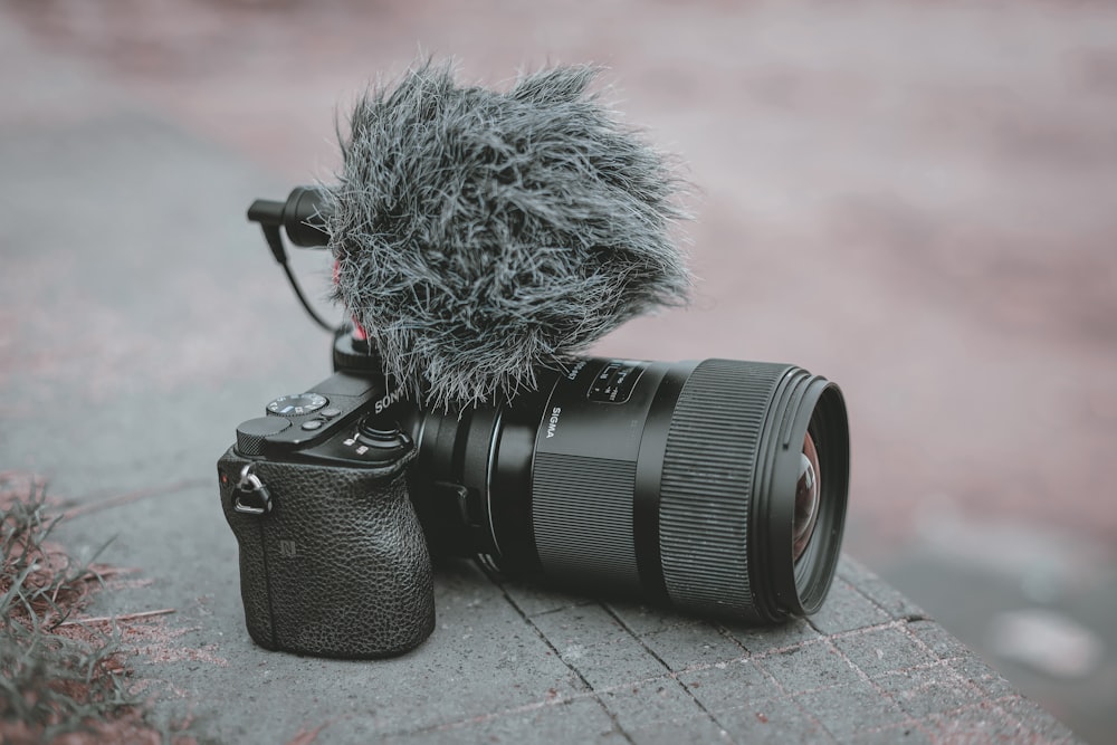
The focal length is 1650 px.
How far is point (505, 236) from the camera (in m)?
0.496
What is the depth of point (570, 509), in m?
0.502
